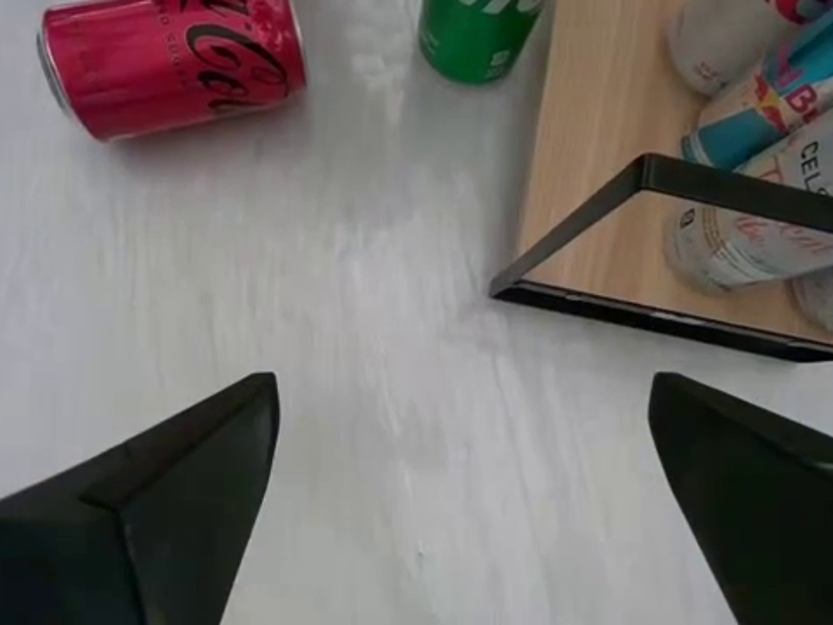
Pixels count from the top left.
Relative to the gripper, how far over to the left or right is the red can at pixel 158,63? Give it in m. Left: 0.135m.
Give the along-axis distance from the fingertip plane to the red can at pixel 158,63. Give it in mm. Approximately 202mm.
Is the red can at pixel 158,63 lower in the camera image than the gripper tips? No.
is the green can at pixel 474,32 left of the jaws No.
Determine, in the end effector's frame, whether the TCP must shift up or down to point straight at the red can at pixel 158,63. Up.
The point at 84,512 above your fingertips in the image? No.
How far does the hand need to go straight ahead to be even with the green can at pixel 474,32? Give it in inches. Approximately 9.6in.
